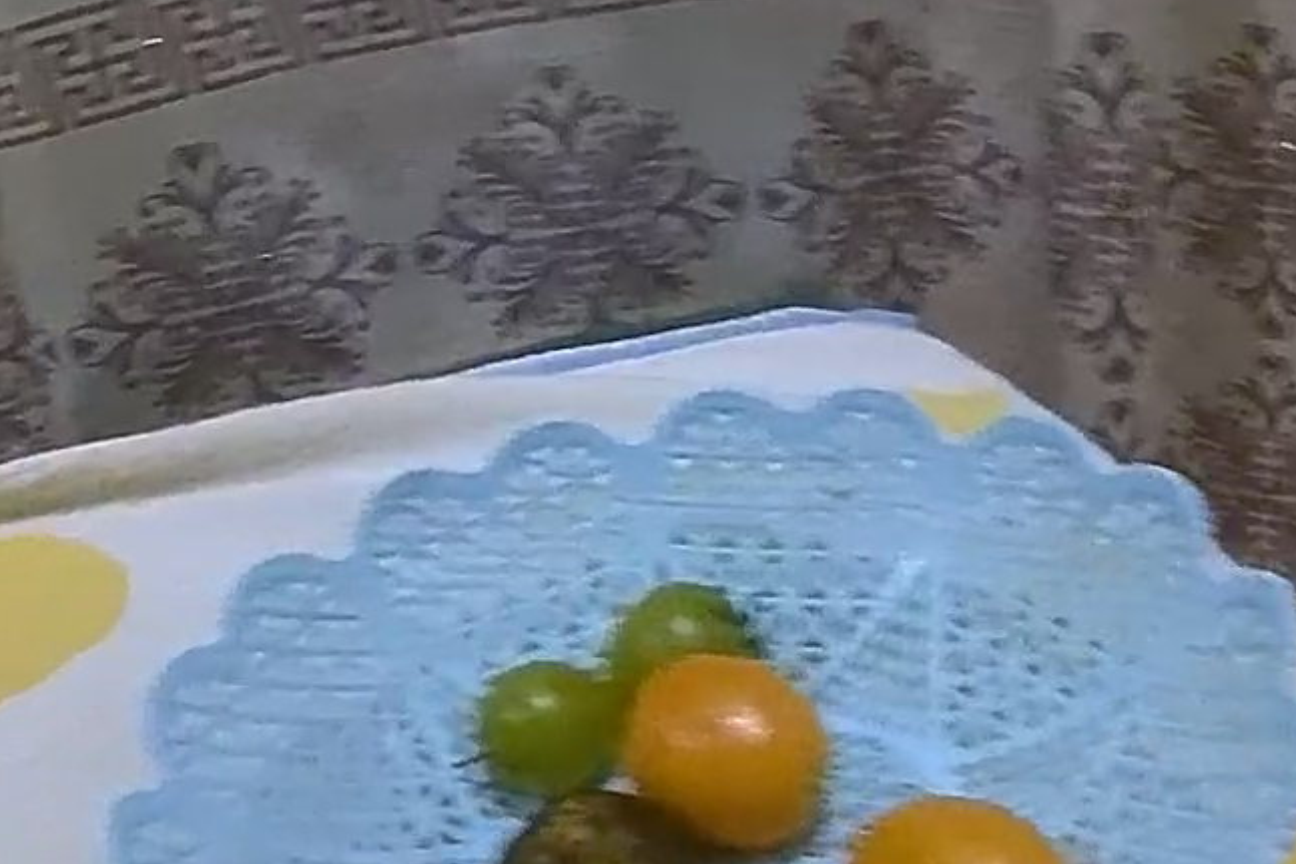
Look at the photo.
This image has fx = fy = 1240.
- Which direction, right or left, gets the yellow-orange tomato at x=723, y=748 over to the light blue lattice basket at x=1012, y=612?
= right
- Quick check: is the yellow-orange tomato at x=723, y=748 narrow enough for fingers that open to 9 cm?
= Yes.
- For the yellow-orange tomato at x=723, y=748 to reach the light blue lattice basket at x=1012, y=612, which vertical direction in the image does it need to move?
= up
